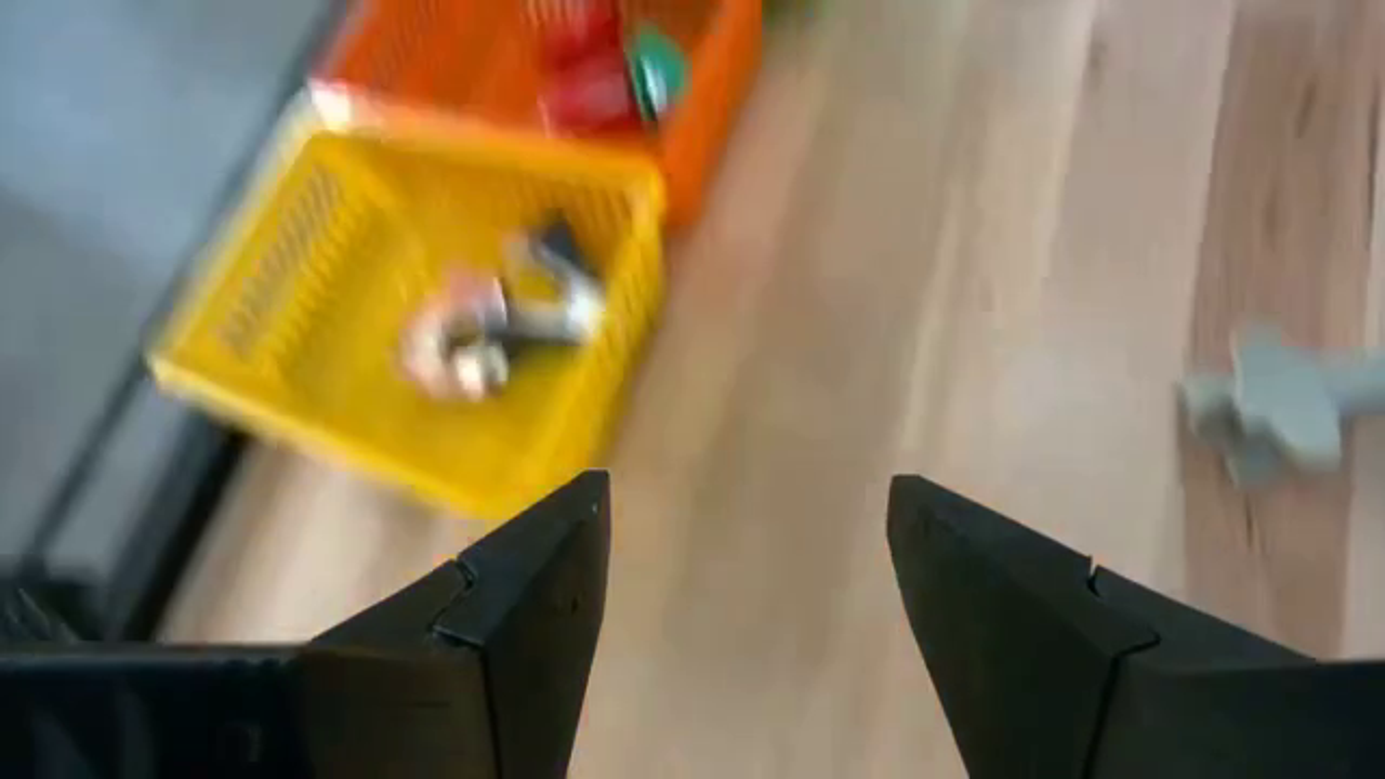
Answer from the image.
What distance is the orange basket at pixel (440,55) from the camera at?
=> 0.295 metres.
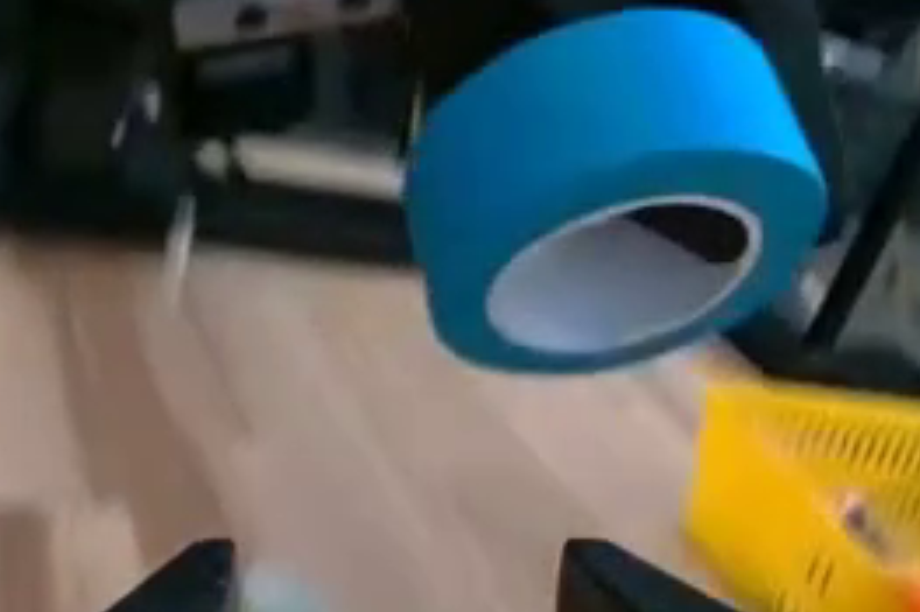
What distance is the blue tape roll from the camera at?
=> 0.148 metres.
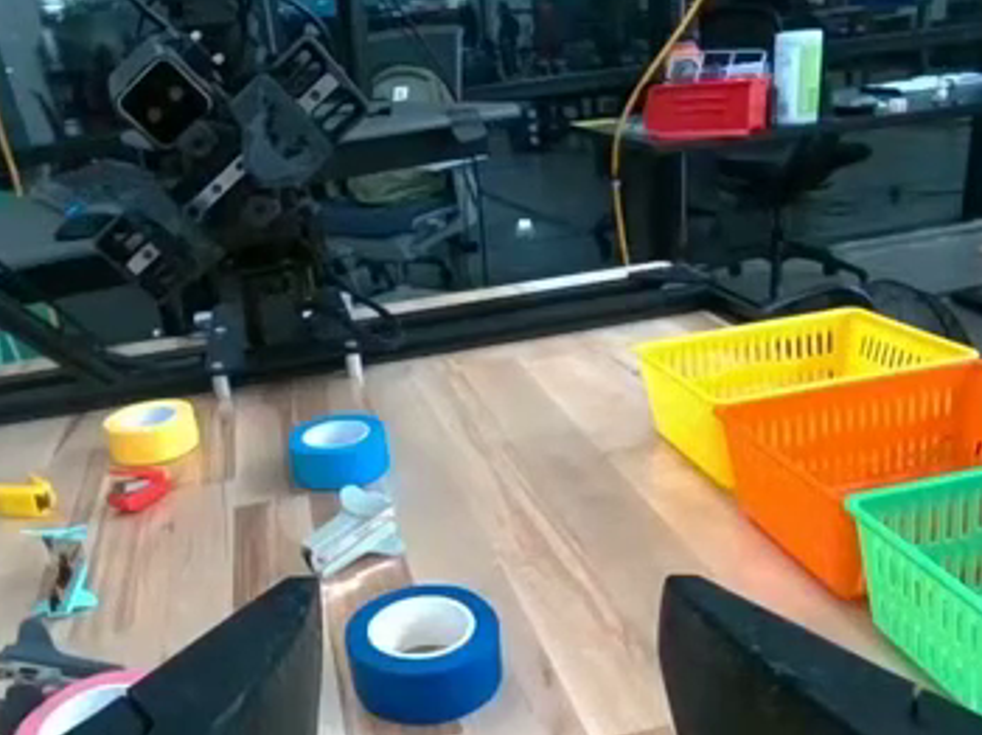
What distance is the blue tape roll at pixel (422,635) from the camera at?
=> 0.372 metres.
